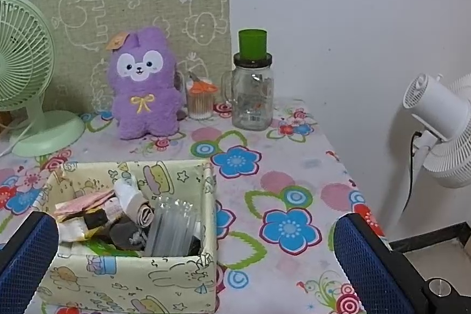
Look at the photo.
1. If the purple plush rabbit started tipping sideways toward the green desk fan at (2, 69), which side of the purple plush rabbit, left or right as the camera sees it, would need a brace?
left
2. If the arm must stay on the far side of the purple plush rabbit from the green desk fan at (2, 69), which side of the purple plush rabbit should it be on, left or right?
right
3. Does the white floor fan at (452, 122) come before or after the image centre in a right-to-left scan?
before
